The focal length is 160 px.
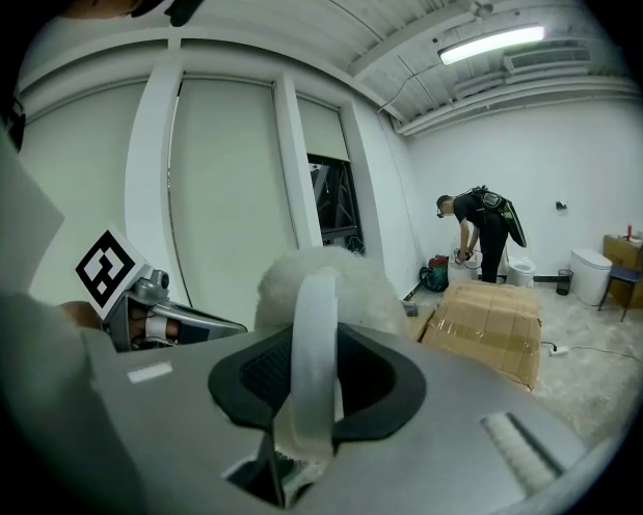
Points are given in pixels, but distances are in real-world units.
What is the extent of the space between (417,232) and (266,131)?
229.5 cm

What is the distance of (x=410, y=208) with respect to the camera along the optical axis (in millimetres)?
2007

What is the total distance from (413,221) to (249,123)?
90.41 inches

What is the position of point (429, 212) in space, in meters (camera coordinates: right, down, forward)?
(1.752, -0.716, 2.185)

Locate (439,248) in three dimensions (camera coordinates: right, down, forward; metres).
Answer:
(1.919, -0.124, 2.190)

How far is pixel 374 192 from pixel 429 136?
1767mm

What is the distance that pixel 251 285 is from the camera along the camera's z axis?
0.986 meters

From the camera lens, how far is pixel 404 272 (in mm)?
1898

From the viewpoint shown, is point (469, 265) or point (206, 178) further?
point (469, 265)

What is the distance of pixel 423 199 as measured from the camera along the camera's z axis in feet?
7.241

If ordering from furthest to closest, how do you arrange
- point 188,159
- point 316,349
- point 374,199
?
point 374,199 → point 188,159 → point 316,349

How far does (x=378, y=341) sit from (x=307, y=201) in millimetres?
1033

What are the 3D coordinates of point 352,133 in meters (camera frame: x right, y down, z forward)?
(0.344, -1.362, 1.422)

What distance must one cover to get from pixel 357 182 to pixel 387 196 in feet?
1.284

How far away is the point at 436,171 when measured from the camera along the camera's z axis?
1924 millimetres

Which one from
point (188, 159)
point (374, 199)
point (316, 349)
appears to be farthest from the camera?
point (374, 199)

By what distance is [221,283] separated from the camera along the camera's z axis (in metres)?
0.872

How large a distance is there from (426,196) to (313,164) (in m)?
1.933

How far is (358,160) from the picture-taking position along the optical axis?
148.1cm

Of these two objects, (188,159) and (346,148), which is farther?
(346,148)

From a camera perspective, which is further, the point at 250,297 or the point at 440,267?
the point at 440,267

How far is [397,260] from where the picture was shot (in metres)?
1.760

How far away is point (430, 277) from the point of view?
2.173 m
